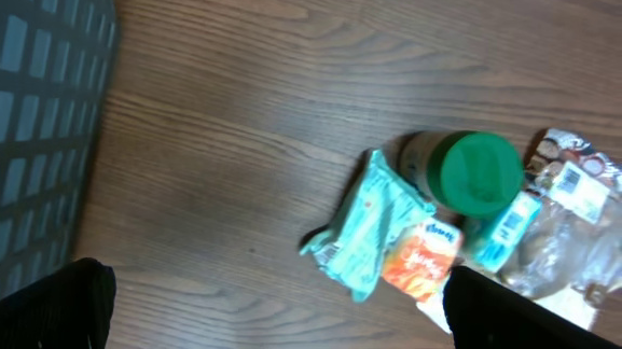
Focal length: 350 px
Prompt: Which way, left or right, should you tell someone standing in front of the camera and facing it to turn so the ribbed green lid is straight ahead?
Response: left

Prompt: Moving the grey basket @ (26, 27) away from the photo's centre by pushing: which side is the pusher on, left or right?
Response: right

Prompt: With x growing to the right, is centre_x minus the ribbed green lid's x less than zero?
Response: yes

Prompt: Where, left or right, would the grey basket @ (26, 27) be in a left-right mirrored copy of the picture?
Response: right

